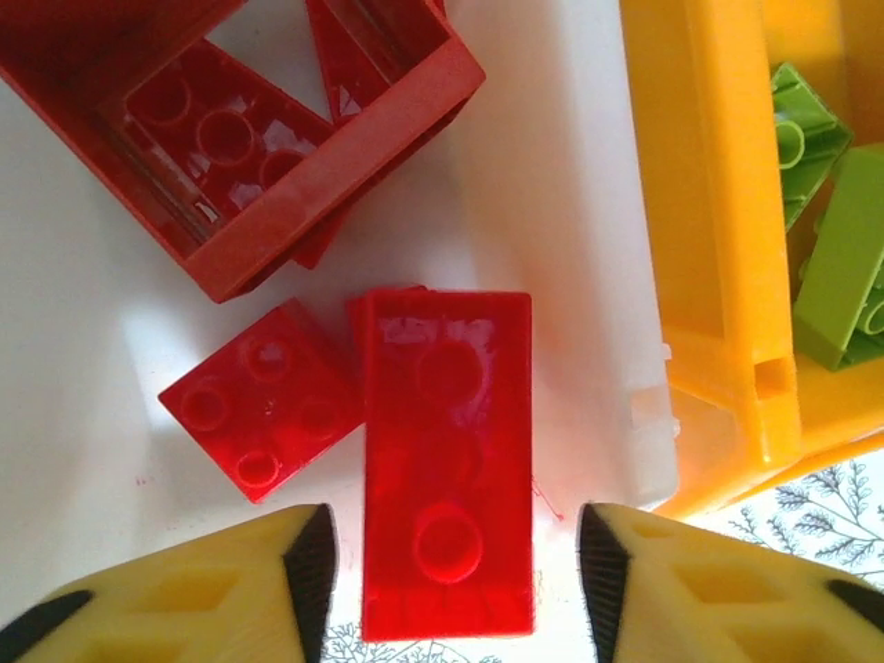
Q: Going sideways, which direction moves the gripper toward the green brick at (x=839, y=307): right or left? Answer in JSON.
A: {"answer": "right"}
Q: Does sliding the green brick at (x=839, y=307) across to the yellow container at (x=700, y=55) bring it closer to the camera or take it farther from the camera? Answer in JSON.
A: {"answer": "closer"}
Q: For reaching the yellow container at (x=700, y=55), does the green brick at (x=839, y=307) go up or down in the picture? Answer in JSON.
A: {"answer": "up"}
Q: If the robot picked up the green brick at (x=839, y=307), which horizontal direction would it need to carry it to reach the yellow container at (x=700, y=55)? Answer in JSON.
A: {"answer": "left"}
